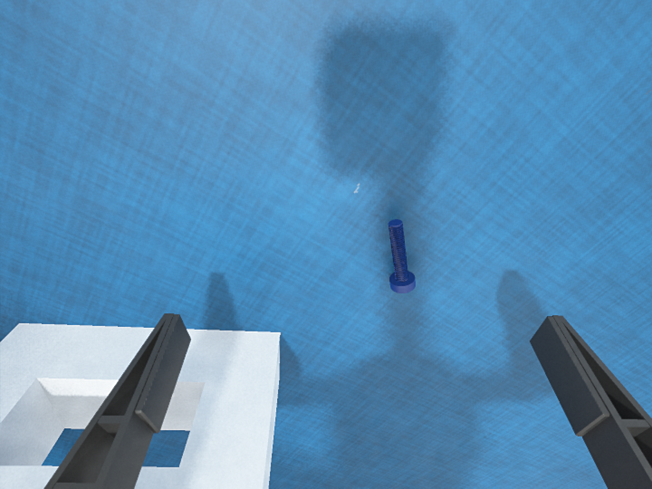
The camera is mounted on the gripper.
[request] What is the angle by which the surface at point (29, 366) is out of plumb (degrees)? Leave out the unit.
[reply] 0
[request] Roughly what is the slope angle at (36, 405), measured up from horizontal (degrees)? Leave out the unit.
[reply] 90
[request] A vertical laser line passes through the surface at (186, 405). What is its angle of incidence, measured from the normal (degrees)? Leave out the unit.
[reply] 0
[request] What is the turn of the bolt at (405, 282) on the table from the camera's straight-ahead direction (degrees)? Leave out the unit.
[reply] 9
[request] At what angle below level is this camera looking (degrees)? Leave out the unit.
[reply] 58
